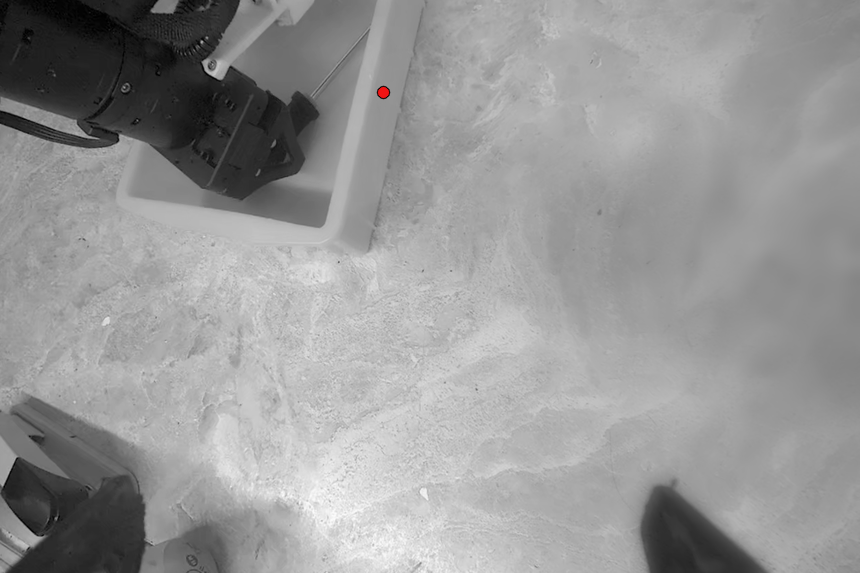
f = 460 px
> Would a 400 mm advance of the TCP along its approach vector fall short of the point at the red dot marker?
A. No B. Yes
A
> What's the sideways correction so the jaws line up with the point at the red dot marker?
Left: 16 mm.
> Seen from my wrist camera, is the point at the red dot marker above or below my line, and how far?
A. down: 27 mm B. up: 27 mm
B
